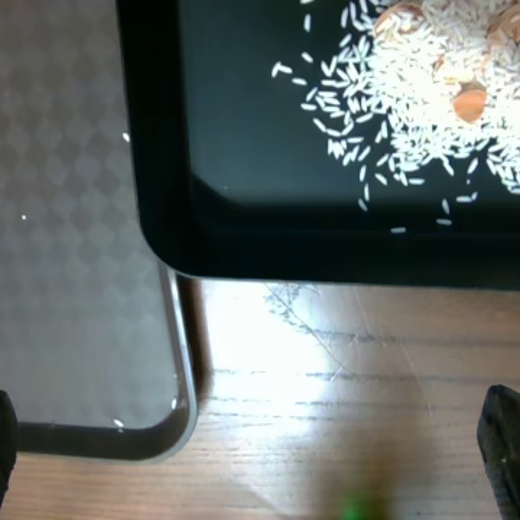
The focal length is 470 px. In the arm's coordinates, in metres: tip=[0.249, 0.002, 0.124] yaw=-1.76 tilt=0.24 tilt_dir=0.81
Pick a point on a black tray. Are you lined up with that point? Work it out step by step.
Black tray: at (250, 214)
Where the gripper would land: (293, 260)
Error right in the picture ≈ -0.022 m
Error up in the picture ≈ 0.015 m
Picture right, in the arm's axes = (cos(yaw), sin(yaw)) = (cos(-1.76), sin(-1.76)) = (-0.188, -0.982)
Picture up, in the arm's axes = (-sin(yaw), cos(yaw)) = (0.982, -0.188)
Move = error right × picture right + error up × picture up = -0.022 × (-0.188, -0.982) + 0.015 × (0.982, -0.188) = (0.019, 0.019) m
New position = tip + move = (0.249, 0.002) + (0.019, 0.019) = (0.268, 0.021) m
Length of the move = √(0.019² + 0.019²) = 0.027 m
Lined up (within 0.02 m)? 0.027 ≥ 0.02, so no
